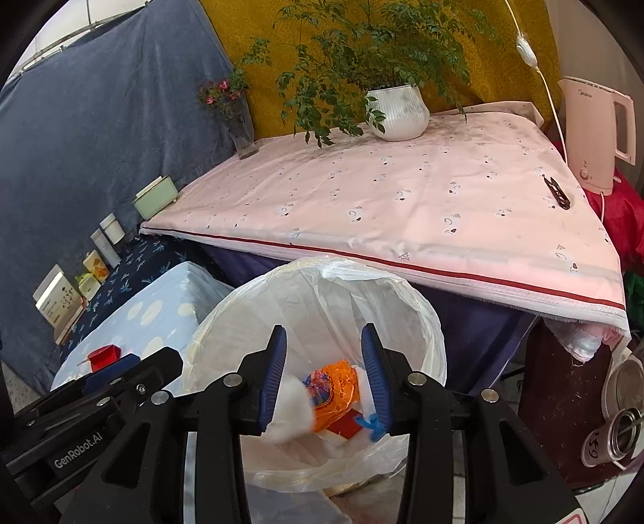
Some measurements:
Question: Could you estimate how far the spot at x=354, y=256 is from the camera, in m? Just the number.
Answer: 0.27

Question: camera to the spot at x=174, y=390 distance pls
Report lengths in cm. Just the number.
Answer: 23

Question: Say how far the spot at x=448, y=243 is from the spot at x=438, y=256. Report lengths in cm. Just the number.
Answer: 2

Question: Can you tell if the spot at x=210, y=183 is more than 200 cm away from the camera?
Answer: No

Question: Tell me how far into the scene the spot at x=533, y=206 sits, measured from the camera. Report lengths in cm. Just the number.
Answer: 22

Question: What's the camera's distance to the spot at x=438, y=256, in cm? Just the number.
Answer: 22

